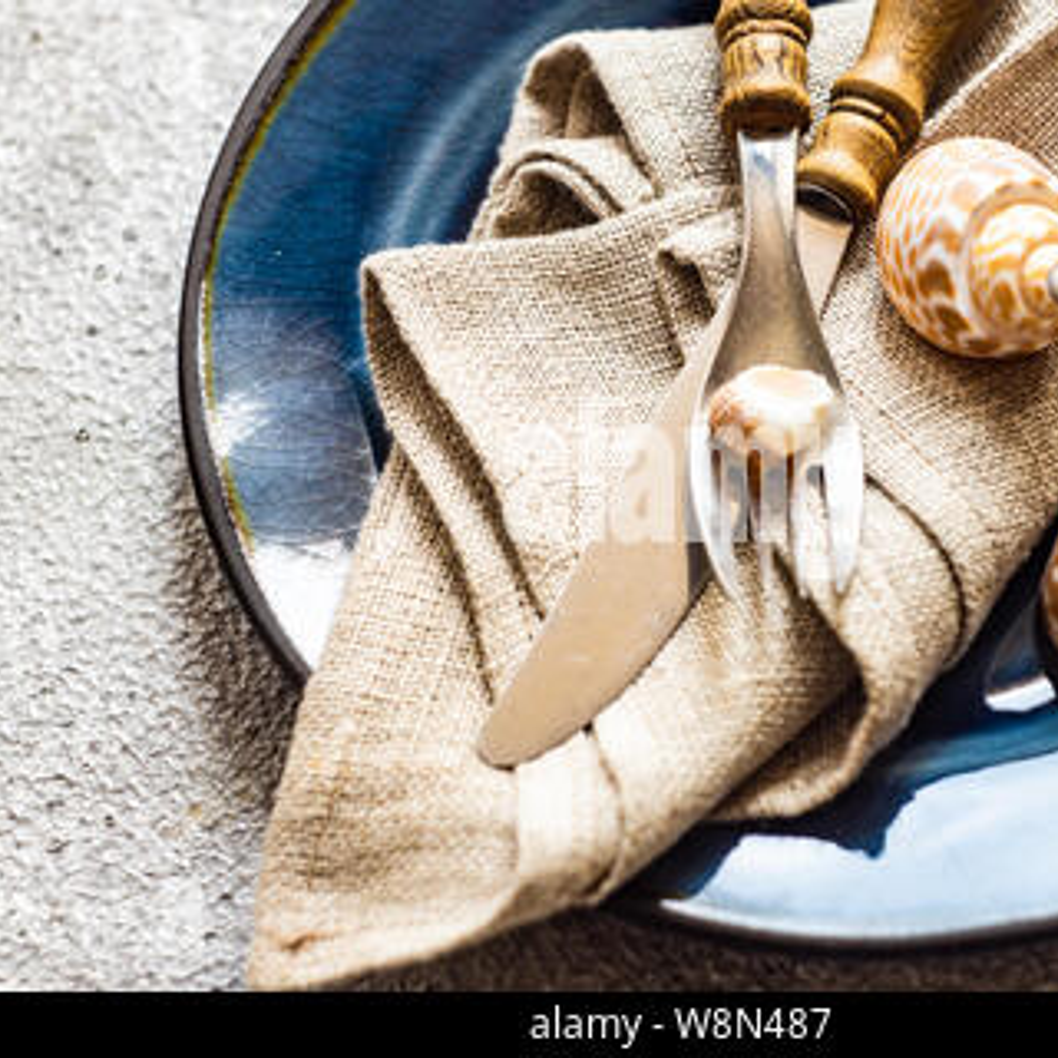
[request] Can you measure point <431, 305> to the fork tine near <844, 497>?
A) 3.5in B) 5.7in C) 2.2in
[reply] A
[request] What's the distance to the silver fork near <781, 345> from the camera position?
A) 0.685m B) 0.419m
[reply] B
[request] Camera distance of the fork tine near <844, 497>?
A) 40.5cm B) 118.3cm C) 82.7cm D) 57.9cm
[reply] A
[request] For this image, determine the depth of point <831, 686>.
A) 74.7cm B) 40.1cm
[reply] B
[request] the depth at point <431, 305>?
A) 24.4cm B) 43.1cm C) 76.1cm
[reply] B
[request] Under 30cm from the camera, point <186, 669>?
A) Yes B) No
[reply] B
